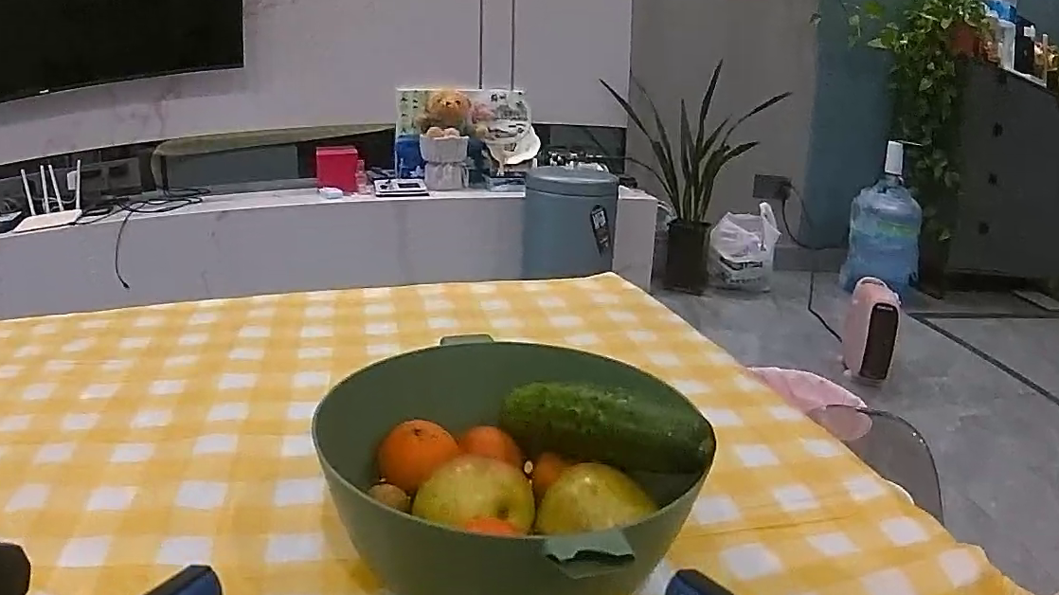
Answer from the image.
Q1. To stack the cucumber on top of the pink heater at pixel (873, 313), which way across the picture must the cucumber be moved, right or left?
A1. Right.

Q2. After the wrist spins the camera 360 degrees about its viewing axis, where does the pink heater appear, right or left?
A2. Right.

